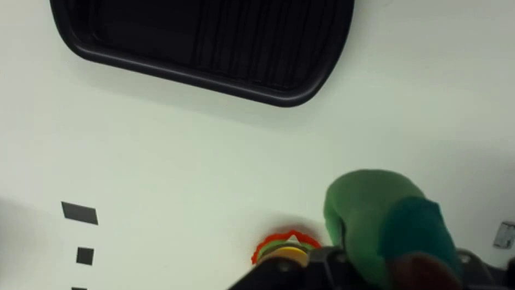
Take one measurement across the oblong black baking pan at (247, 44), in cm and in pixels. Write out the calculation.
Physical span ~ 24.1 cm
Opposite edges: (70, 48), (342, 48)
Span in pixels = 342 - 70 = 272 px
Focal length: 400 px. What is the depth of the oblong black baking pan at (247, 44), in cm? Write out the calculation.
Depth = focal length * physical span / span in pixels = 400 * 24.1 / 272 = 35.4 cm
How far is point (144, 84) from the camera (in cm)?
38.4
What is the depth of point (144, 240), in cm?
42.3
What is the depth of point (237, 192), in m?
0.40
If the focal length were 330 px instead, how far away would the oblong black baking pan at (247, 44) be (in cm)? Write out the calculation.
Depth = focal length * physical span / span in pixels = 330 * 24.1 / 272 = 29.2 cm
